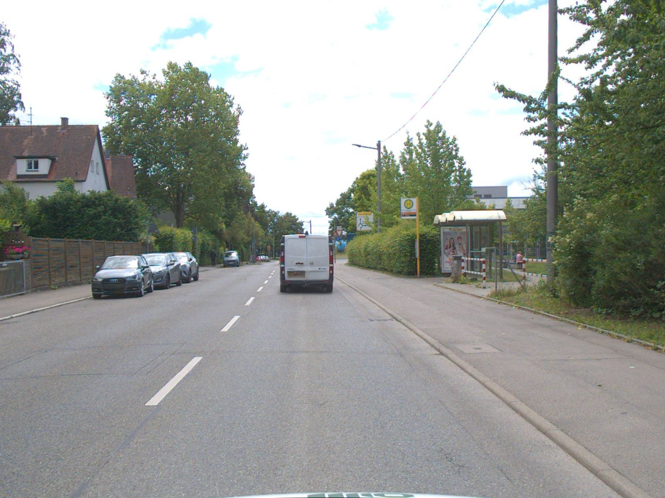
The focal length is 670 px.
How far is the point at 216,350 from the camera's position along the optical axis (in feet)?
33.2

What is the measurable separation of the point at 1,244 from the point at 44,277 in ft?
6.71

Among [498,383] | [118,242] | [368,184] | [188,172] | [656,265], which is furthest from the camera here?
[188,172]

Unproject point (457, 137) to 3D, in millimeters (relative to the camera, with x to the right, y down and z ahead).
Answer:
(6711, -5676, 35970)

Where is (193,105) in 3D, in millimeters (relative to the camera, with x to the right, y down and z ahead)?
(-16083, -15855, 77426)

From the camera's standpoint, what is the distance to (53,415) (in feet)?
20.5

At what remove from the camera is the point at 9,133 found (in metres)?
56.4

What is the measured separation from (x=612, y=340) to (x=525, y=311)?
13.8ft

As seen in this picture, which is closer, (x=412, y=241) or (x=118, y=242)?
(x=412, y=241)

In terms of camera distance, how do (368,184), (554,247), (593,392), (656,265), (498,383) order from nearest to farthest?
(593,392), (498,383), (656,265), (554,247), (368,184)

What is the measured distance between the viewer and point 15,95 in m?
62.7

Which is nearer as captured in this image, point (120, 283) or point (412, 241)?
point (120, 283)

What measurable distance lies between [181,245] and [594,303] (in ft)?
139

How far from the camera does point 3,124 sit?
2436 inches

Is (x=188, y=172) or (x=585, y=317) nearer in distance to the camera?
(x=585, y=317)

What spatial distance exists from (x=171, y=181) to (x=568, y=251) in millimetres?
67326

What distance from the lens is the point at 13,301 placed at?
21.5 metres

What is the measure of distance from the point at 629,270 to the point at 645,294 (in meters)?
0.50

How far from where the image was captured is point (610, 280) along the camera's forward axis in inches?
517

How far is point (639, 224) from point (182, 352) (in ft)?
28.3

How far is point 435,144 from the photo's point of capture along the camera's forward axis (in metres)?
35.5

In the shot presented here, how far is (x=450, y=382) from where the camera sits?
772 cm

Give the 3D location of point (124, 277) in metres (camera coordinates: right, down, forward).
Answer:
(-7.15, 0.95, 23.00)
